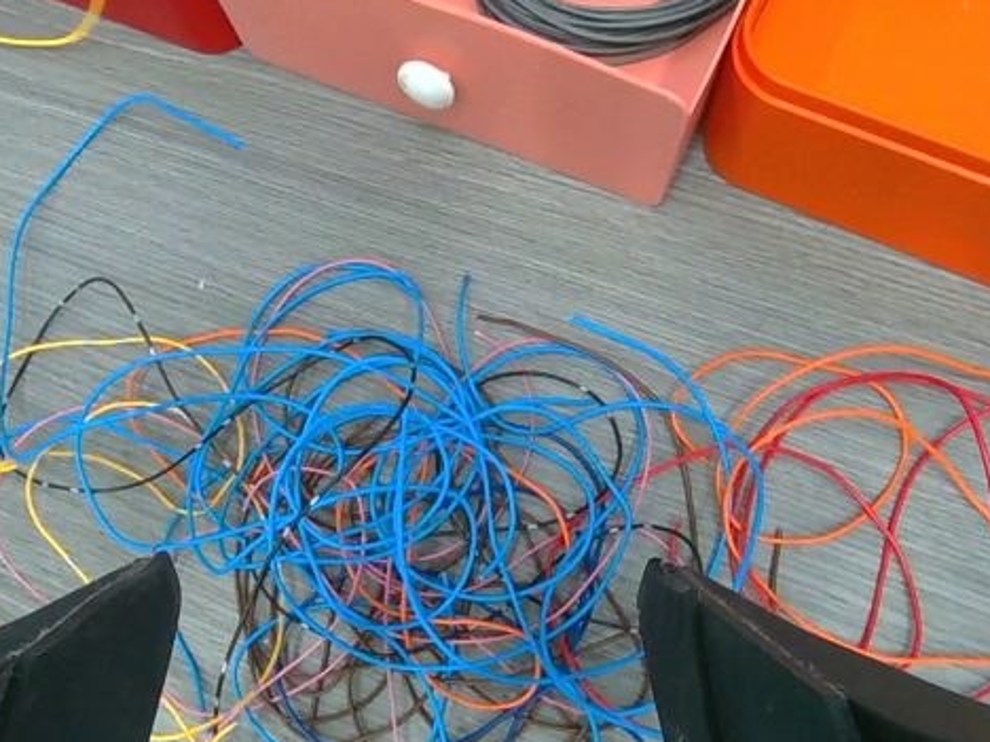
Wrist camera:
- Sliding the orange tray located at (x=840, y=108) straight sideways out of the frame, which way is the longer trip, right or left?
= left
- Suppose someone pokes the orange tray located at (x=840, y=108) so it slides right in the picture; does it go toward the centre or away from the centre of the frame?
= away from the centre
